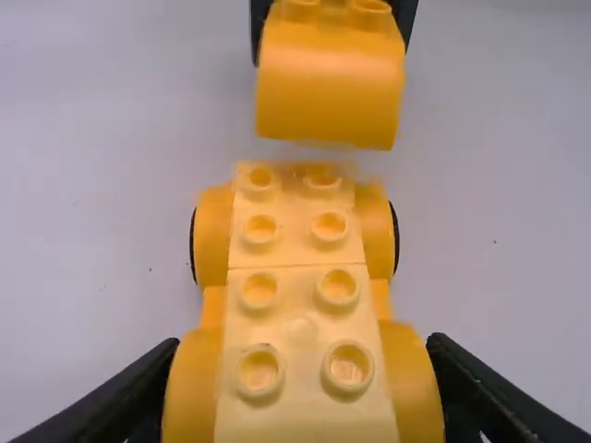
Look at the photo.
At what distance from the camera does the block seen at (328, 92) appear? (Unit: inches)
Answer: 3.2 in or so.
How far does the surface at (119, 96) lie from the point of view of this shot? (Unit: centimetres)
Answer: The camera is 19.3 cm from the surface at (119, 96).
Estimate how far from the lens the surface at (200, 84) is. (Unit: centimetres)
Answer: Looks like 20.1 cm.
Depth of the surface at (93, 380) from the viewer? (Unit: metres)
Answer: Its depth is about 0.105 m.
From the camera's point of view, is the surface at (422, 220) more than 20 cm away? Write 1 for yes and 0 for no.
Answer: 0
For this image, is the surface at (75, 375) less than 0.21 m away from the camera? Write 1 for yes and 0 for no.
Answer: 1
